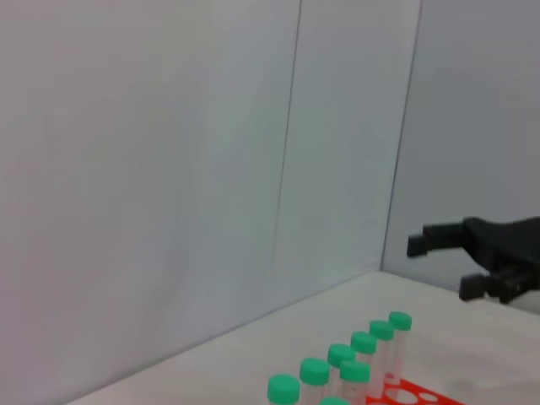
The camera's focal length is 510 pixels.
The camera depth at the tube caps at [354, 369] is 0.369 metres.
From where the picture was taken, the spot at [116, 292] is about 0.515 metres away.
The spot at [16, 236] appears at a camera distance of 0.422 metres.
Between the spot at [445, 284] and the spot at [58, 389], the one closer to the camera is the spot at [58, 389].
The range from the camera to the spot at [191, 18] is 0.531 metres.
Relative to the camera, the spot at [515, 380] sits at a depth of 0.632 metres.
Looking through the camera, the spot at [442, 291] is about 0.946 metres away.
